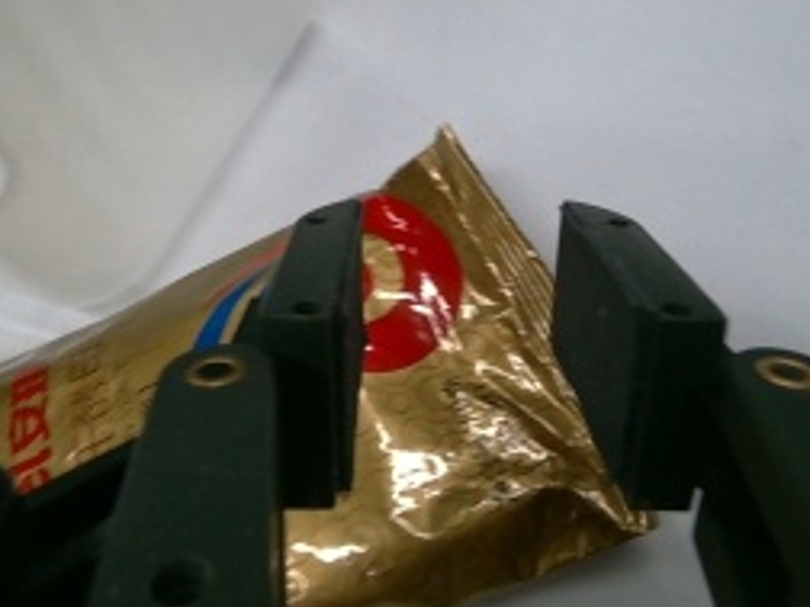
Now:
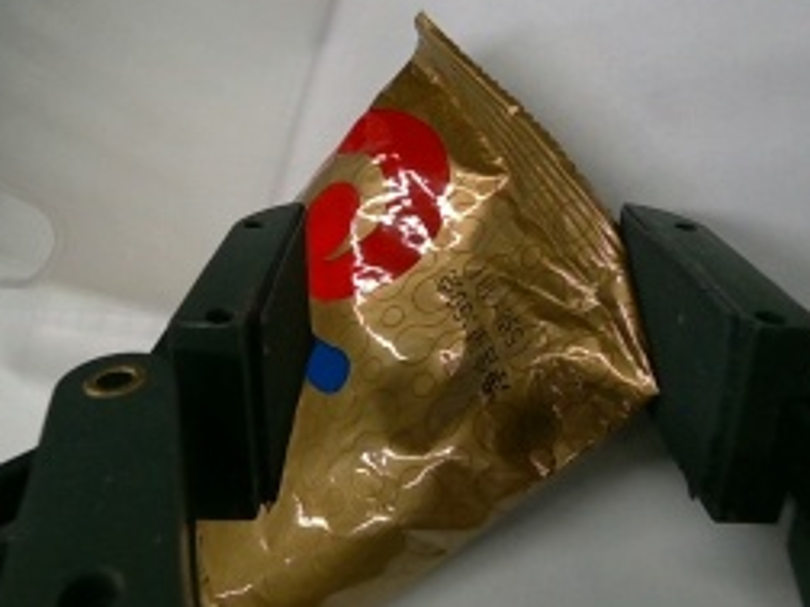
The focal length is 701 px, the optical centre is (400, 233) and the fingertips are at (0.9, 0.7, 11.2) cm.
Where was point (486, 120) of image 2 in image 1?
[498, 250]
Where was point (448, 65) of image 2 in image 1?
[465, 184]
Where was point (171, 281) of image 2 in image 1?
[83, 269]
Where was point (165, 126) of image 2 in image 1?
[136, 113]
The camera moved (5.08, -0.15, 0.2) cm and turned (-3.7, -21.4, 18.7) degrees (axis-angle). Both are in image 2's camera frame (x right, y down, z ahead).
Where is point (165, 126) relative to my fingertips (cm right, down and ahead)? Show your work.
Match in image 1: (136, 113)
Lens distortion: small
Without the rotation = (136, 113) rotated by (3.7, 21.4, -18.7) degrees = (374, 121)
Shift in x = 374 − 165 = 209 px
Pixels from centre = 374 − 400 = -26 px
Depth = (focal length × move right − pixels from centre × move ahead) / shift = (701 × 5.08 − (-26) × 0.2) / 209 = (3561.08 − (-5.2)) / 209 = 3566.28 / 209 = 17.1 cm
Right of the camera = (x − centre x) × depth / focal length = (165 − 400) × 17.1 / 701 = -5.7 cm
Down from the camera = (y − centre y) × depth / focal length = (126 − 233) × 17.1 / 701 = -2.6 cm
Offset = (right, down, depth) − fingertips = (-5.7, -2.6, 17.1) − (0.9, 0.7, 11.2) = (-6.6, -3.3, 5.9) cm
Would closing now pinch that exact spot? no
